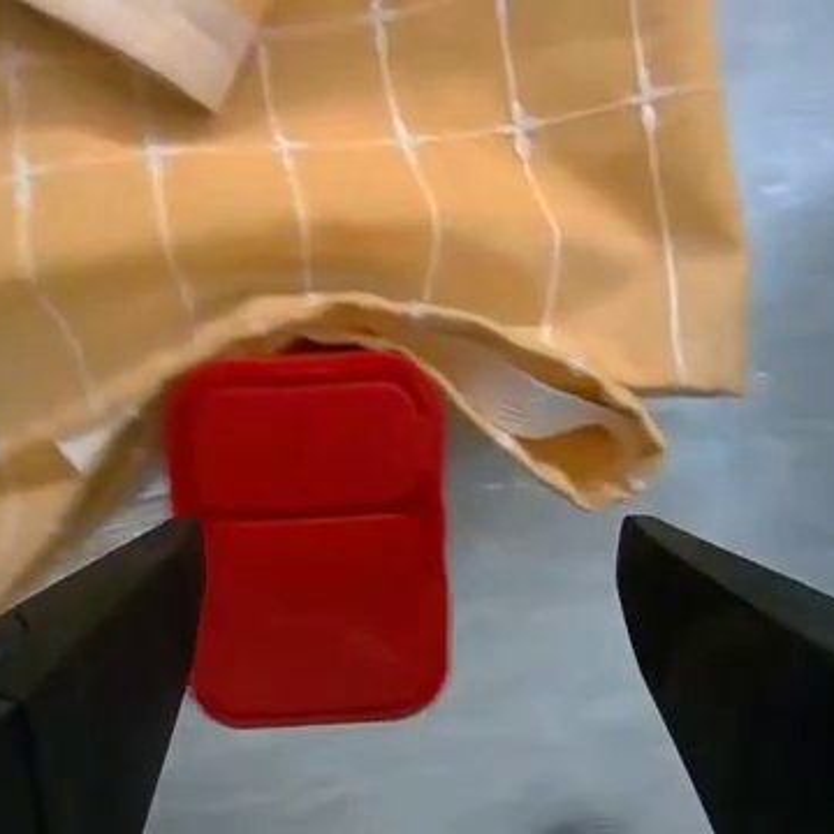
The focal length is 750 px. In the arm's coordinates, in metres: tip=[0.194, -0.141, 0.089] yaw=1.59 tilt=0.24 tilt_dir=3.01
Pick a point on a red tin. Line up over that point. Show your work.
Red tin: at (311, 545)
Where the gripper would land: (409, 531)
Error right in the picture ≈ -0.016 m
Error up in the picture ≈ -0.002 m
Picture right, in the arm's axes = (cos(yaw), sin(yaw)) = (cos(1.59), sin(1.59)) = (-0.019, 1.000)
Picture up, in the arm's axes = (-sin(yaw), cos(yaw)) = (-1.000, -0.019)
Move = error right · picture right + error up · picture up = -0.016 · (-0.019, 1.000) + (-0.002) · (-1.000, -0.019) = (0.002, -0.016) m
Goal = tip + move = (0.194, -0.141) + (0.002, -0.016) = (0.196, -0.157) m
Length of the move = √(0.002² + (-0.016)²) = 0.016 m
Already lined up (within 0.02 m)? 0.016 < 0.02, so yes
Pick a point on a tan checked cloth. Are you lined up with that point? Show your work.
Tan checked cloth: at (300, 209)
Where the gripper would land: (409, 531)
Error right in the picture ≈ -0.019 m
Error up in the picture ≈ 0.062 m
Picture right, in the arm's axes = (cos(yaw), sin(yaw)) = (cos(1.59), sin(1.59)) = (-0.019, 1.000)
Picture up, in the arm's axes = (-sin(yaw), cos(yaw)) = (-1.000, -0.019)
Move = error right · picture right + error up · picture up = -0.019 · (-0.019, 1.000) + 0.062 · (-1.000, -0.019) = (-0.062, -0.020) m
Goal = tip + move = (0.194, -0.141) + (-0.062, -0.020) = (0.132, -0.161) m
Length of the move = √((-0.062)² + (-0.020)²) = 0.065 m
Lined up (within 0.02 m)? 0.065 ≥ 0.02, so no
